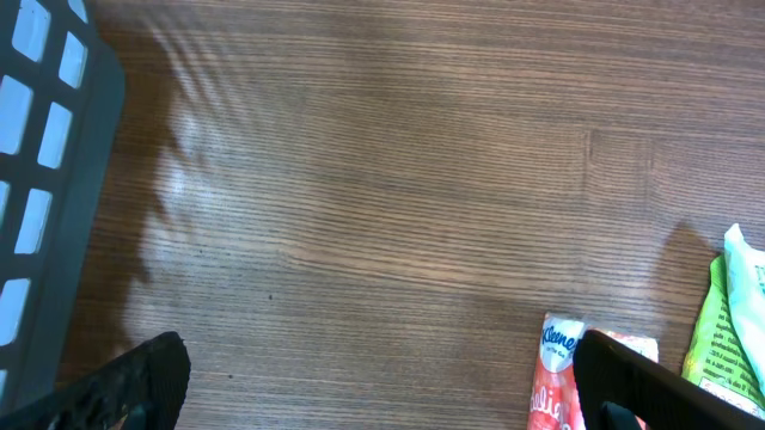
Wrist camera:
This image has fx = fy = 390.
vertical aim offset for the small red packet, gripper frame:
Down 3.2in
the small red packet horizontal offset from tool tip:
Right 3.1in
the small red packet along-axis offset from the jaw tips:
1.8in
